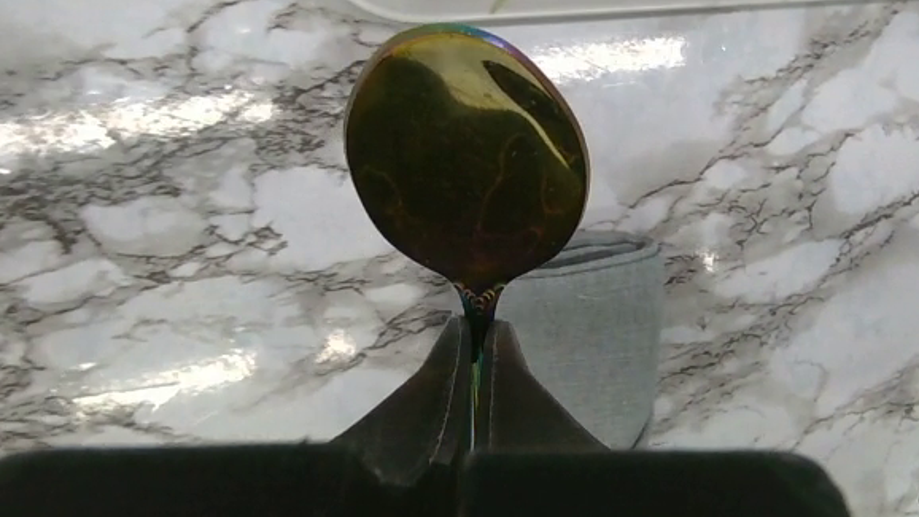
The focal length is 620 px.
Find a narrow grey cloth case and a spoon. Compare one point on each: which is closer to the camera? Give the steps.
Narrow grey cloth case: pixel (584, 314), depth ≈ 25.4 cm
Spoon: pixel (468, 159), depth ≈ 11.7 cm
Compare the depths: 11.7 < 25.4
Closer: spoon
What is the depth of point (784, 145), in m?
0.295
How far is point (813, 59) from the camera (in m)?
0.289
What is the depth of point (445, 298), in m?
0.265
